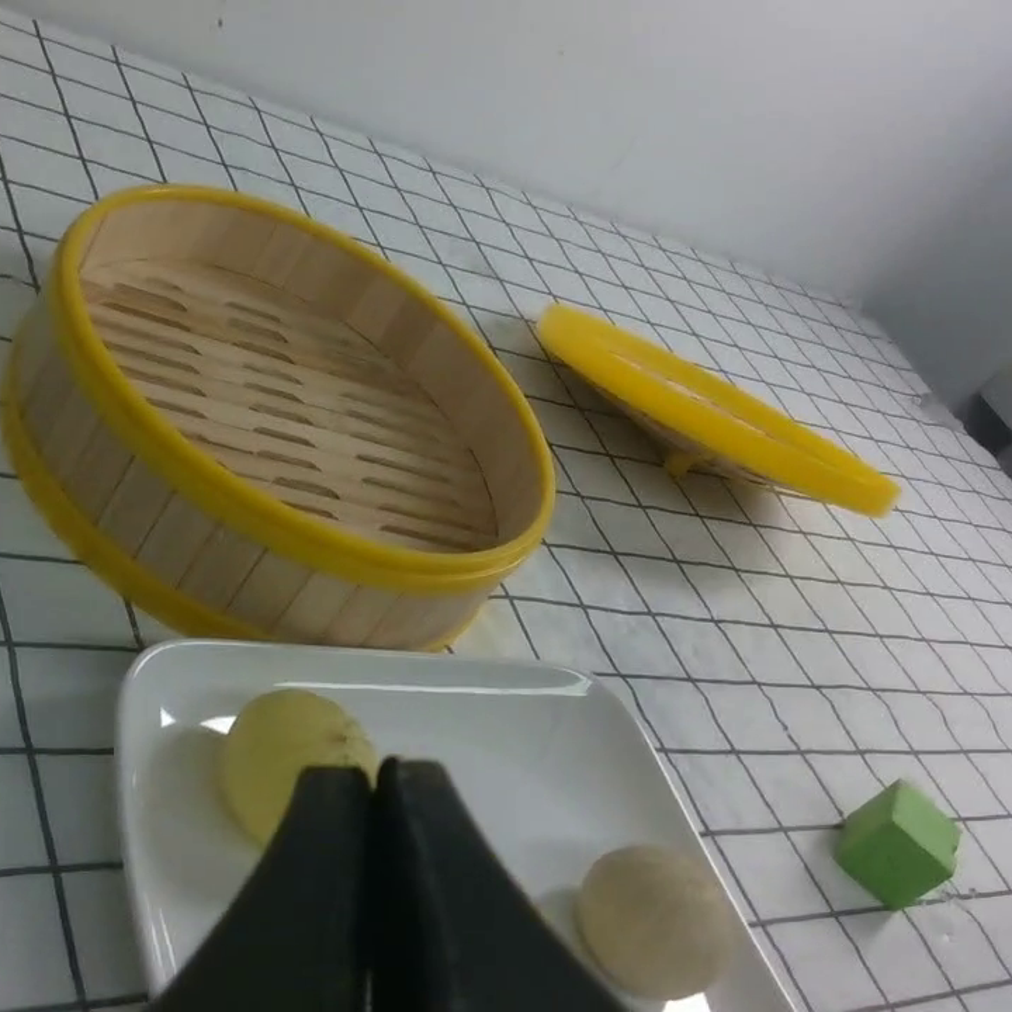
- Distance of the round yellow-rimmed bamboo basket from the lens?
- 522 millimetres
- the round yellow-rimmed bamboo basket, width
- 200 millimetres
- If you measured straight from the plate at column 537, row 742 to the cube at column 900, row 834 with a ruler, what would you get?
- 176 millimetres
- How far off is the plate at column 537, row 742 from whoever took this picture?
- 502 millimetres
